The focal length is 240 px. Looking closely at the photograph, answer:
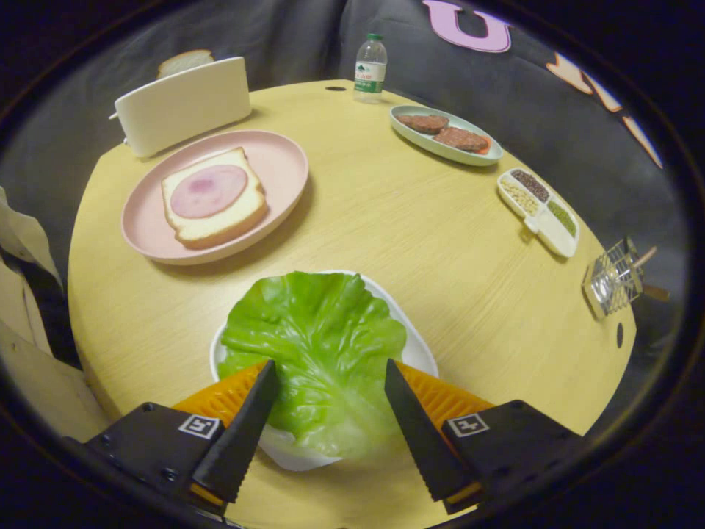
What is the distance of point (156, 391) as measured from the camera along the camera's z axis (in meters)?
0.11

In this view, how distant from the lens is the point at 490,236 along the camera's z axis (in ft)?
0.76

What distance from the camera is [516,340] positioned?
0.568ft

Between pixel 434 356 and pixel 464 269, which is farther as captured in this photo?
pixel 464 269

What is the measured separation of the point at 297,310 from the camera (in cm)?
14.6

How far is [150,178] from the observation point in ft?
0.61

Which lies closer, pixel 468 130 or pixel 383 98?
pixel 468 130

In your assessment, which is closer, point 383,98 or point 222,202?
point 222,202

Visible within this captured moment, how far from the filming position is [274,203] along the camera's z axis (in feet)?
0.67

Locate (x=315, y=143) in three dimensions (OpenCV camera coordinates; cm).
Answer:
(-4.9, -19.3, 29.3)

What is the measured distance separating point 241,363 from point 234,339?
19 mm

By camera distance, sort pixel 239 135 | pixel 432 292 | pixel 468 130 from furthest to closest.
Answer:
1. pixel 468 130
2. pixel 239 135
3. pixel 432 292

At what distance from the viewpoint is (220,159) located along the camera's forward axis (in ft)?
0.70

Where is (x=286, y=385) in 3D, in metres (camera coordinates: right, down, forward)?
(-0.040, 0.085, 0.127)

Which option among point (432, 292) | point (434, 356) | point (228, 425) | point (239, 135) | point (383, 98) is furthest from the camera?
point (383, 98)

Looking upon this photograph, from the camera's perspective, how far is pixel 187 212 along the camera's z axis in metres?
0.17

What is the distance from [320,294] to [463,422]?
118 millimetres

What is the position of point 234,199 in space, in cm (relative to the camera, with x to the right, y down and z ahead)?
(-10.2, -6.6, 18.6)

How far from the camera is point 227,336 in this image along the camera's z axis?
0.14 m

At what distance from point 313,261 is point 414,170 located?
19.3cm

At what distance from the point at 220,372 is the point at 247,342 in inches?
1.22

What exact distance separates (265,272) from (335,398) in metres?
0.12

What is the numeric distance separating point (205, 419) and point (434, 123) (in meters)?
0.49
